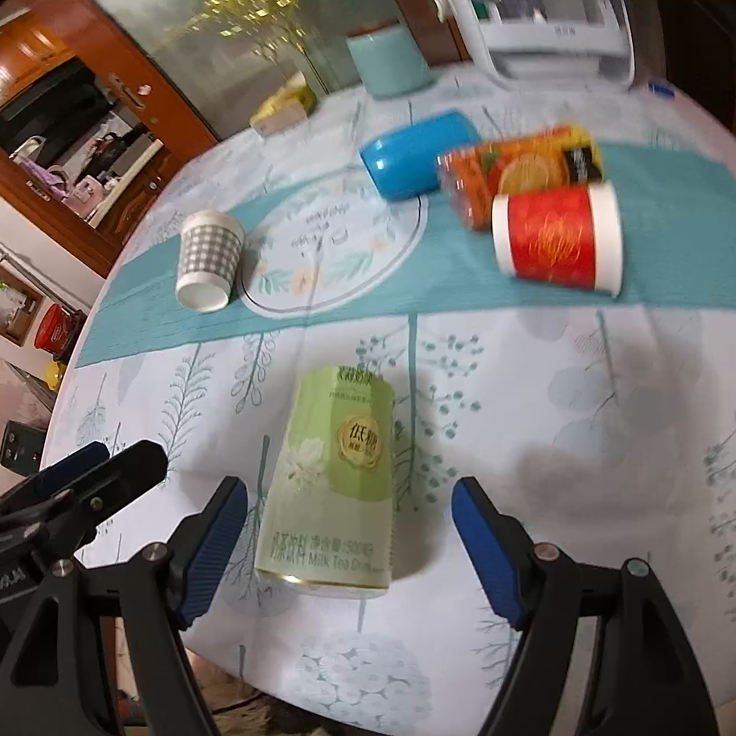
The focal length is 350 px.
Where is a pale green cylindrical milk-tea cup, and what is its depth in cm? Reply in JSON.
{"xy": [334, 481], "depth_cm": 14.2}
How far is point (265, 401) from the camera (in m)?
0.249
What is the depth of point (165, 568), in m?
0.070
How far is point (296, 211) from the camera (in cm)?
34.1
